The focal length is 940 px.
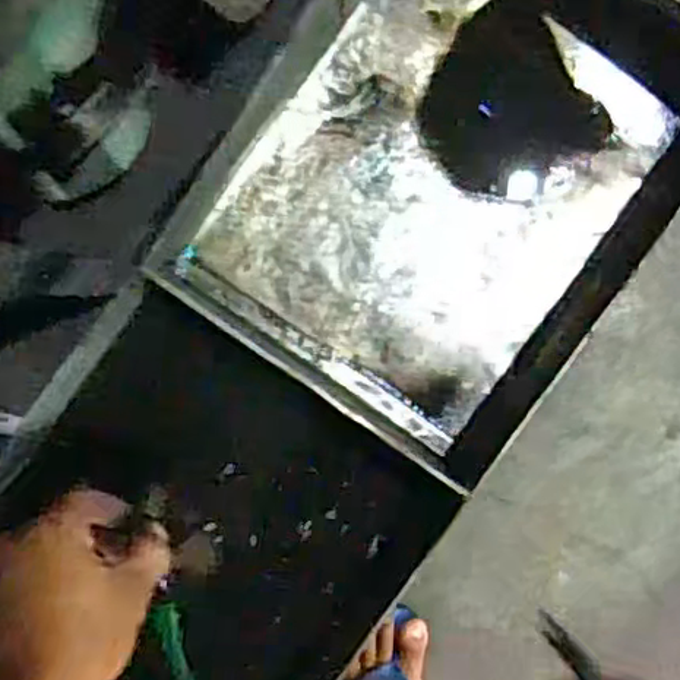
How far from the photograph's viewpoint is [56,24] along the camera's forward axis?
2.566 ft

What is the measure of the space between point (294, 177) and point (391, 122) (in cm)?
8.6

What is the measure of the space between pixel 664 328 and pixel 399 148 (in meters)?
0.46

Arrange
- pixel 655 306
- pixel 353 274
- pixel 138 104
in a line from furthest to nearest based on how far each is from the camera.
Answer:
pixel 655 306 > pixel 138 104 > pixel 353 274

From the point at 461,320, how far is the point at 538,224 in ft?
0.31

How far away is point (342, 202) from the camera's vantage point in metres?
0.72

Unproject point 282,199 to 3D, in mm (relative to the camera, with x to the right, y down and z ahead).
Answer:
(-43, -106, 723)

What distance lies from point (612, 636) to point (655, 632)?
50mm

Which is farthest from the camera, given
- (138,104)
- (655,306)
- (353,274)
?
(655,306)

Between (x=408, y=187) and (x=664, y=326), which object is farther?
(x=664, y=326)

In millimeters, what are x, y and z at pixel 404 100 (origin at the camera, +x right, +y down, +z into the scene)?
(50, -183, 726)

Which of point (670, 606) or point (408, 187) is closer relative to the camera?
point (408, 187)

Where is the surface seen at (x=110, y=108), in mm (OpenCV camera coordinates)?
(-203, -205, 855)

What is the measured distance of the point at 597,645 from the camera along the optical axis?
1037 millimetres

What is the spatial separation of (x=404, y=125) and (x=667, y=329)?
472 millimetres

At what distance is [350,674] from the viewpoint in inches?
40.44

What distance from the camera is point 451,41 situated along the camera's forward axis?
72.7 cm

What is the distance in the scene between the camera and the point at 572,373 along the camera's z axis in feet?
3.39

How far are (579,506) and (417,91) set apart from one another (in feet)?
1.75

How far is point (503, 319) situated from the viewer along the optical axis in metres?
0.73

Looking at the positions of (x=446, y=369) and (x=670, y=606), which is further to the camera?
(x=670, y=606)

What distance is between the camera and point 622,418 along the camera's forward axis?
1.03 m

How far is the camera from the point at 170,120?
2.909ft
